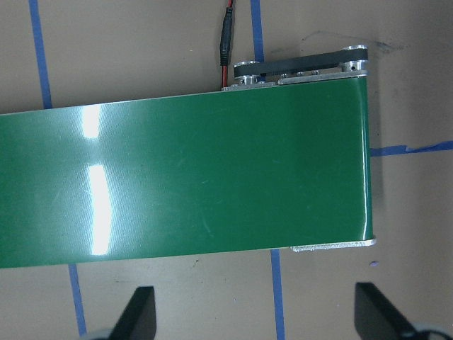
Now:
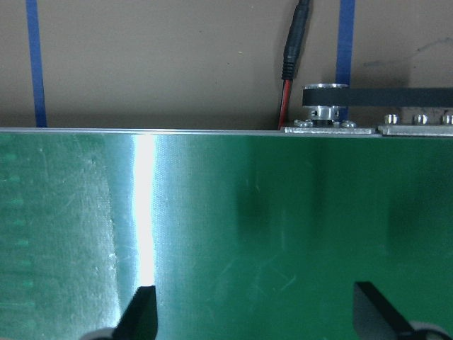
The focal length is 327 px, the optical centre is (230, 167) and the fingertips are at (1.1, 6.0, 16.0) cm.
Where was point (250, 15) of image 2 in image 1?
[195, 26]
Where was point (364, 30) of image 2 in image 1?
[268, 30]
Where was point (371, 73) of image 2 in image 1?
[276, 56]
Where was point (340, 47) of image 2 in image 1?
[255, 42]
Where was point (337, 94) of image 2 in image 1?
[254, 67]
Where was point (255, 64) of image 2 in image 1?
[201, 57]
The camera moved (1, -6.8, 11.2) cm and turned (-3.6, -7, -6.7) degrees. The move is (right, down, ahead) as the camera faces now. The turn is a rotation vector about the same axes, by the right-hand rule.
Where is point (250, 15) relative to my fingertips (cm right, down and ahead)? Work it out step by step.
Same point in image 1: (195, 26)
Lens distortion: small
With the camera's turn undone = (195, 26) rotated by (3.6, 7, 6.7) degrees = (253, 0)
Parallax in y = 0 − 15 = -15 px
Pixels from centre = 0 − 167 = -167 px
Depth = (focal length × move down − pixels from centre × move ahead) ÷ parallax = (327 × (-6.8) − (-167) × 11.2) ÷ (-15) = (-2223.6 − (-1870.4)) ÷ (-15) = -353.2 ÷ (-15) = 23.5 cm
Right of the camera = (x − centre x) × depth ÷ focal length = (250 − 230) × 23.5 ÷ 327 = 1.4 cm
Down from the camera = (y − centre y) × depth ÷ focal length = (15 − 167) × 23.5 ÷ 327 = -10.9 cm
From the fingertips = (right, down, depth) − fingertips = (1.4, -10.9, 23.5) − (1.1, 6.0, 16.0) = (0.3, -16.9, 7.5) cm
Would closing now pinch that exact spot? no
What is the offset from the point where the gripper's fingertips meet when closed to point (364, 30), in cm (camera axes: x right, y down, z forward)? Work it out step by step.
Same point in image 1: (268, 30)
Lens distortion: small
With the camera's turn undone = (268, 30) rotated by (3.6, 7, 6.7) degrees = (329, 9)
Parallax in x = 329 − 364 = -35 px
Pixels from centre = 329 − 230 = 99 px
Depth = (focal length × move right − pixels from centre × move ahead) ÷ parallax = (327 × 1 − 99 × 11.2) ÷ (-35) = (327 − 1108.8) ÷ (-35) = -781.8 ÷ (-35) = 22.3 cm
Right of the camera = (x − centre x) × depth ÷ focal length = (364 − 230) × 22.3 ÷ 327 = 9.1 cm
Down from the camera = (y − centre y) × depth ÷ focal length = (30 − 167) × 22.3 ÷ 327 = -9.3 cm
From the fingertips = (right, down, depth) − fingertips = (9.1, -9.3, 22.3) − (1.1, 6.0, 16.0) = (8.0, -15.3, 6.3) cm
Would closing now pinch that exact spot? no
